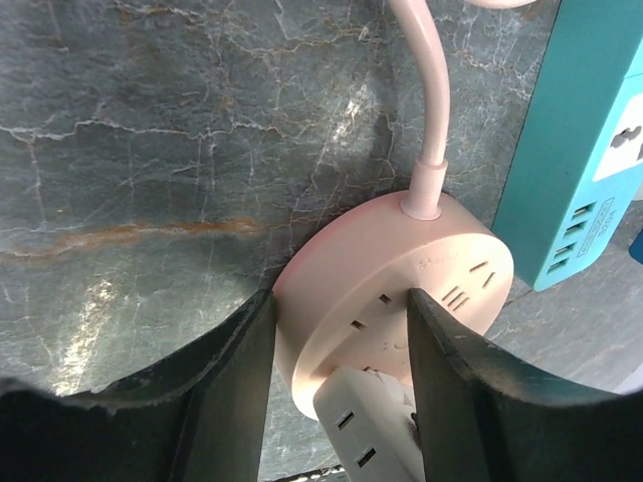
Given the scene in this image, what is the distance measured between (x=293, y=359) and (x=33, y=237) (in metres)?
0.076

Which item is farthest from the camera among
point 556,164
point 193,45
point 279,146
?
point 556,164

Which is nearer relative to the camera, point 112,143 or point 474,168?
point 112,143

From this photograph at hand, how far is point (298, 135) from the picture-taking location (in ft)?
0.406

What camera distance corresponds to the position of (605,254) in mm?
295

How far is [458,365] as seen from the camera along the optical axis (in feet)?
0.267

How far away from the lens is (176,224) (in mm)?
123

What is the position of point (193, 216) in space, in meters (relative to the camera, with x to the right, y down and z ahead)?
(-0.036, -0.007, 0.124)

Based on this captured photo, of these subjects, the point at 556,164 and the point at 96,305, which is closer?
the point at 96,305

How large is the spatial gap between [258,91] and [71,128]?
43 millimetres

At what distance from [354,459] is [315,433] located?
13.1 centimetres

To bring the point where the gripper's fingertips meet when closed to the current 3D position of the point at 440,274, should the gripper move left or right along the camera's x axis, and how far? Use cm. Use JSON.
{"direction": "right", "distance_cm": 3.2}

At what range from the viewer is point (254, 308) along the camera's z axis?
0.397 feet

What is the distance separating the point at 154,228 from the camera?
4.76 inches

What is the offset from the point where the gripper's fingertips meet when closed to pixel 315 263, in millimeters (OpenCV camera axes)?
(-8, -12, -17)

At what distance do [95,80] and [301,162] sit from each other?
5.6 cm

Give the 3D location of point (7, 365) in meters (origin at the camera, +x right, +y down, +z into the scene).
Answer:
(-0.088, 0.035, 0.126)

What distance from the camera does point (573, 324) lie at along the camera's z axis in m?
0.362

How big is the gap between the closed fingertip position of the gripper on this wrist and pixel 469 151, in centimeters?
7.4

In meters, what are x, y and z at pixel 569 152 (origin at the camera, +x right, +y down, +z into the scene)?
(0.090, -0.032, 0.152)

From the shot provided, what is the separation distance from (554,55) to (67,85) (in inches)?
5.77

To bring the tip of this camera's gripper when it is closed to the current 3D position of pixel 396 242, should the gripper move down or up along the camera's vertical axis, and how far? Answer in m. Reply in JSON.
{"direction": "up", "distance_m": 0.019}

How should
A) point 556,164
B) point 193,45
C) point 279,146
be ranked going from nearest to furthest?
1. point 193,45
2. point 279,146
3. point 556,164

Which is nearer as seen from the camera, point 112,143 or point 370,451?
point 112,143

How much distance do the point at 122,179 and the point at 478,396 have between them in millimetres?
94

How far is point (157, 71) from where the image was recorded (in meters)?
0.097

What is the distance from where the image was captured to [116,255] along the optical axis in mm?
121
